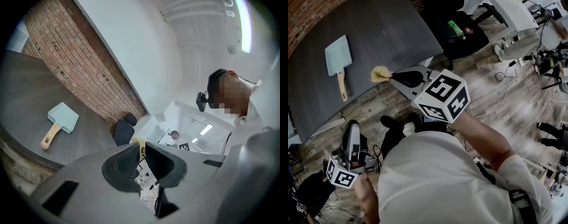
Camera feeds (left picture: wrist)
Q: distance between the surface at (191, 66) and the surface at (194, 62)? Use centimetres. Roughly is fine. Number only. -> 17
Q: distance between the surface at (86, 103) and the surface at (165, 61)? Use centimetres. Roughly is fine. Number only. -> 153
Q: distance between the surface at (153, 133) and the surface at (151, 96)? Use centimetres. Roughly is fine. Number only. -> 111
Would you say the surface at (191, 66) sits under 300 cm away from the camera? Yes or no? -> Yes
